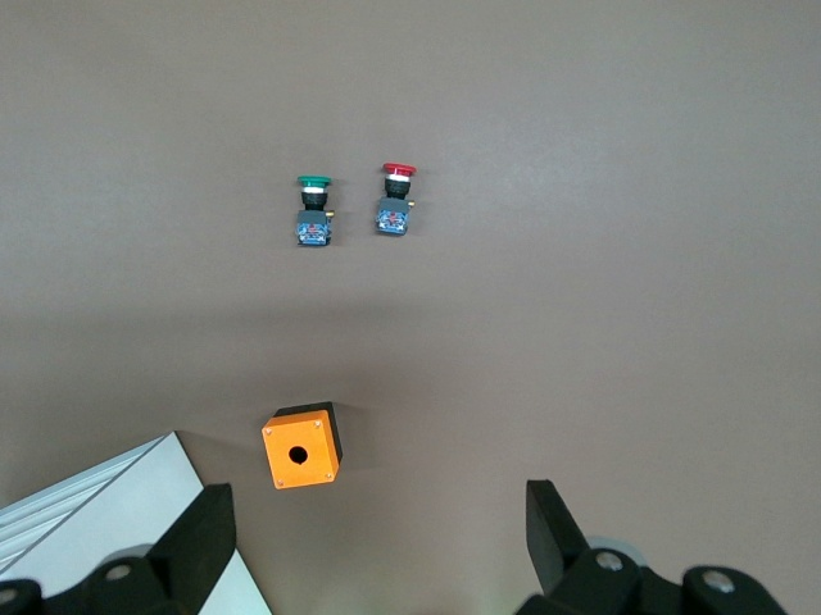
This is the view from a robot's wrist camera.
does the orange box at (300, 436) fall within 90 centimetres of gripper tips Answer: Yes.
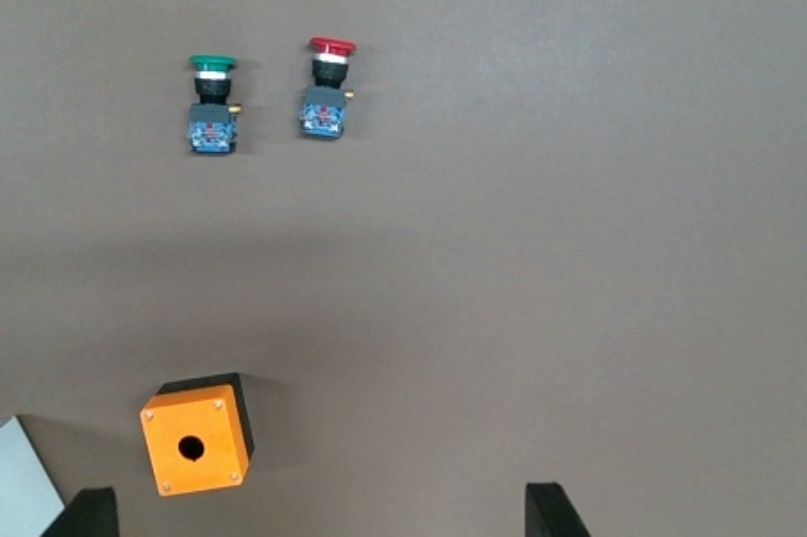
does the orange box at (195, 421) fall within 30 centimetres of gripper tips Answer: No.
